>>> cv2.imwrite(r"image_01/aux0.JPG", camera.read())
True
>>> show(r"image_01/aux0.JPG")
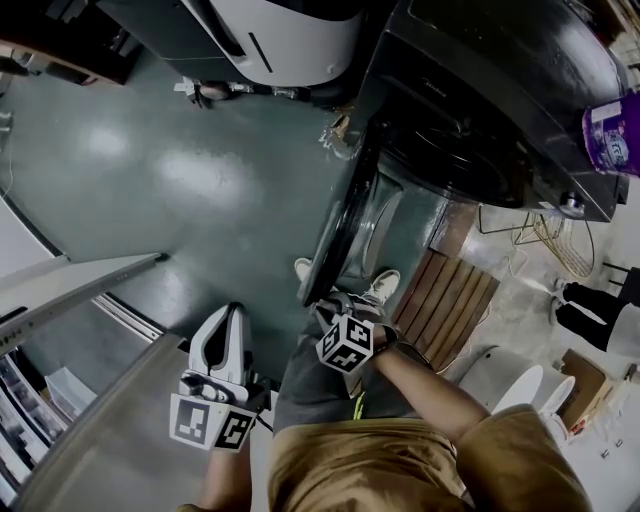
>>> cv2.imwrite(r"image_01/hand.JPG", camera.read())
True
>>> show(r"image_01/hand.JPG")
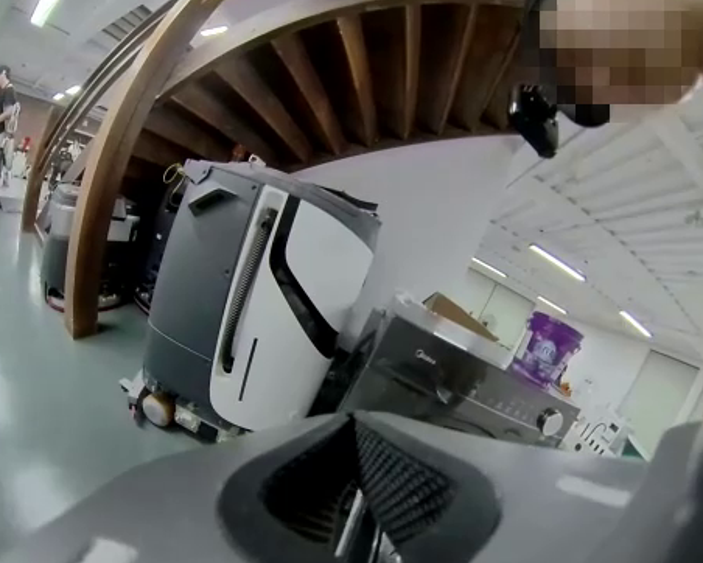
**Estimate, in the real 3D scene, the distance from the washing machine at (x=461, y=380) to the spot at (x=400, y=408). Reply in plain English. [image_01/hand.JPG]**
The distance is about 0.15 meters.

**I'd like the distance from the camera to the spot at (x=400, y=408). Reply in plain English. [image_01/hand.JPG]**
Estimated at 0.48 meters.

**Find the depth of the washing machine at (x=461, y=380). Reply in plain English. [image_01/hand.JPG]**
0.46 meters or so.

